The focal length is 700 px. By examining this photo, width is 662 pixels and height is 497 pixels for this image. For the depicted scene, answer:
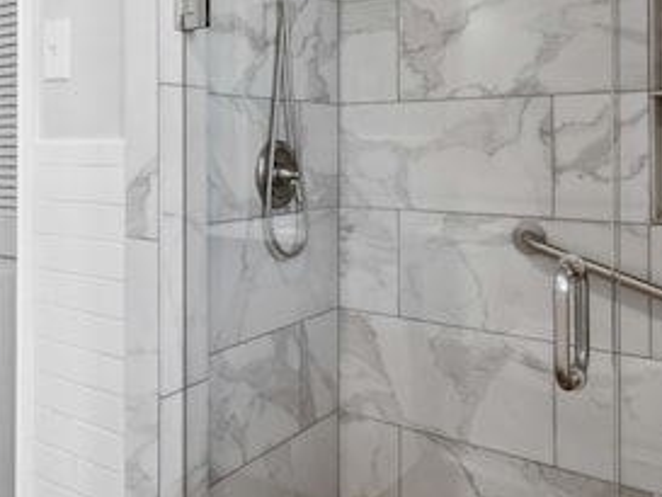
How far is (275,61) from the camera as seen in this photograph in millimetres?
1509

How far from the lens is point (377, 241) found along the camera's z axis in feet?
5.45

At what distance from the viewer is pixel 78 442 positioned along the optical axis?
5.22 ft

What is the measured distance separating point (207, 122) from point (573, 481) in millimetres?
1070

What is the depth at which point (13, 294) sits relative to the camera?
1785 mm

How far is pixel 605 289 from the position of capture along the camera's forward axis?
1.55 meters

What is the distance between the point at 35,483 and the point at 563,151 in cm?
141

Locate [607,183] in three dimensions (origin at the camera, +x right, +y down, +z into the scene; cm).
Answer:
(53, -14, 145)

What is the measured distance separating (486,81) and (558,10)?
19 cm

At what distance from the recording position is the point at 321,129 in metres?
1.56

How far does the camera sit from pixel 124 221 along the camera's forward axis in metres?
1.44

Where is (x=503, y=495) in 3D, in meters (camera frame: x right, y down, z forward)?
(0.37, 0.53, 1.73)

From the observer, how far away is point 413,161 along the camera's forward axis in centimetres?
157

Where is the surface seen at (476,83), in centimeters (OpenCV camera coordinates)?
(29, -35, 146)

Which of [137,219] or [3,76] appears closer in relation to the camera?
[137,219]

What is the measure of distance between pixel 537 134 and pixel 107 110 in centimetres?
89

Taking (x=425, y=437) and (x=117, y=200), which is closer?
(x=117, y=200)

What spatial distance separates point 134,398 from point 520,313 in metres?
0.84

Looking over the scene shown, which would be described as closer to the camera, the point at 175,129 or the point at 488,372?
the point at 175,129

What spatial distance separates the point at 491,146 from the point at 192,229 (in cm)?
64

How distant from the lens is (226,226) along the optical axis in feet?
4.98
